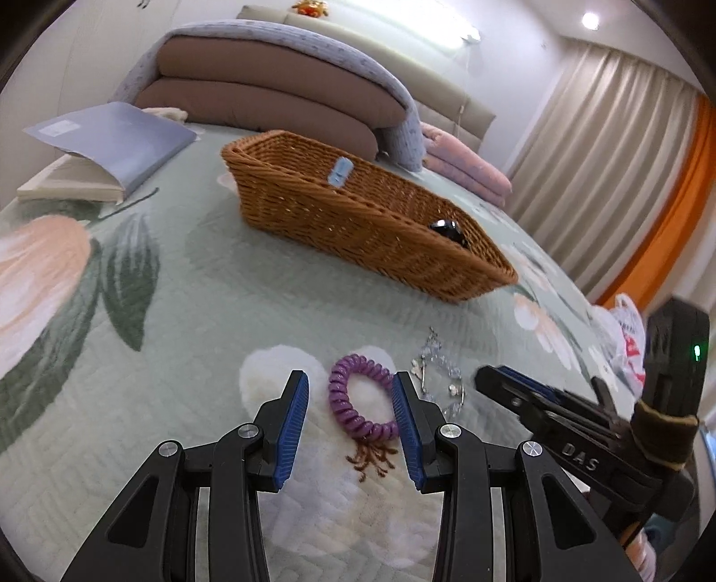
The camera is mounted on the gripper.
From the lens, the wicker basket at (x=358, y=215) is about 7.3 inches away.
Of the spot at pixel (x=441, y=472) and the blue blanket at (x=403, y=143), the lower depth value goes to the spot at pixel (x=441, y=472).
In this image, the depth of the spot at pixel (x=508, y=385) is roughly 5.9 inches.
